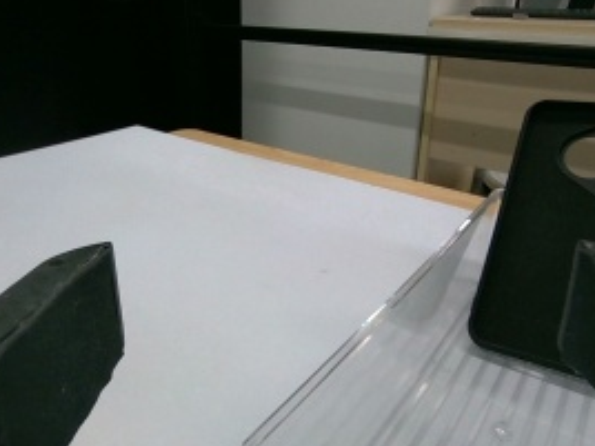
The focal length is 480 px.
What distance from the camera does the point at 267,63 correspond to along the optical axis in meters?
1.808

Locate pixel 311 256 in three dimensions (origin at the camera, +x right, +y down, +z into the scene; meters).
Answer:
(0.011, 0.026, 0.375)

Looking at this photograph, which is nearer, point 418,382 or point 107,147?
point 418,382

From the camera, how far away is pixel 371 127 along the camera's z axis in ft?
5.375

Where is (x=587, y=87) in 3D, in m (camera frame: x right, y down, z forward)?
(0.755, -0.353, 1.253)

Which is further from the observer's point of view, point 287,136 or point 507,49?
point 287,136

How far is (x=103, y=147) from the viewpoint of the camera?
63.5 centimetres

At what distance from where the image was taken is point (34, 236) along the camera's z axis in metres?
0.401

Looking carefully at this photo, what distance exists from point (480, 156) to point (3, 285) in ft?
4.642

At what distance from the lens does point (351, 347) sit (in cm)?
16.8

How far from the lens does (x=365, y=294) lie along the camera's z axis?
1.077ft

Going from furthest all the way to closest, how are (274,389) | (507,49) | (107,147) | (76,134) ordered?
(76,134)
(507,49)
(107,147)
(274,389)

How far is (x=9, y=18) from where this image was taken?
125.0cm

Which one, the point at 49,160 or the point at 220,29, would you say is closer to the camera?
the point at 49,160

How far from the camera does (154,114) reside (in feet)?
5.496

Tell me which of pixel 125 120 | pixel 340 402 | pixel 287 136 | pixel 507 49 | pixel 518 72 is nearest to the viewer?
pixel 340 402

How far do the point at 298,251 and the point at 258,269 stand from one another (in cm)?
4.1

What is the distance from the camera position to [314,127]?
1779mm

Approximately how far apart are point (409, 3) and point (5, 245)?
1348 millimetres

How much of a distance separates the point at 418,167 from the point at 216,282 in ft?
4.463

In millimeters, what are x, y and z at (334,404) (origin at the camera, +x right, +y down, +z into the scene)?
(13, 65, 171)

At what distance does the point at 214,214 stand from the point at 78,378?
372 millimetres

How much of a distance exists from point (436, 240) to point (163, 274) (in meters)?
0.220
